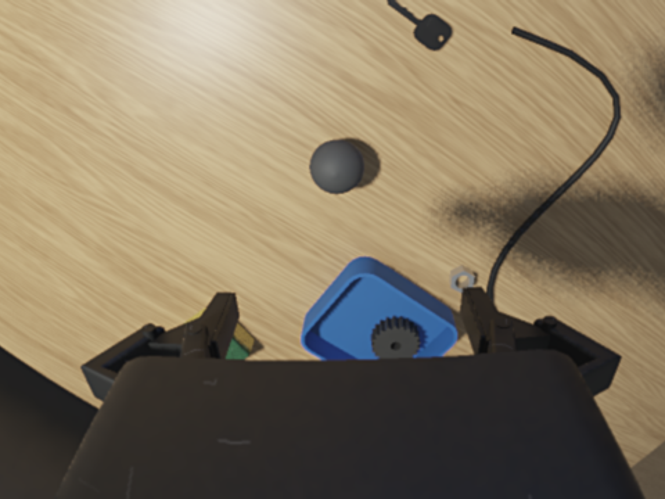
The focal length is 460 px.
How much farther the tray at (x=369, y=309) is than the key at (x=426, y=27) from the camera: 112 mm.
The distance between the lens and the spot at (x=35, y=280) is 419 mm.
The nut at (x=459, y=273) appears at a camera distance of 368 mm.
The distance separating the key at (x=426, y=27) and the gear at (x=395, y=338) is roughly 257 mm.
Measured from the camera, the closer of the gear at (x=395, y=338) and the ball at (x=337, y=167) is the ball.
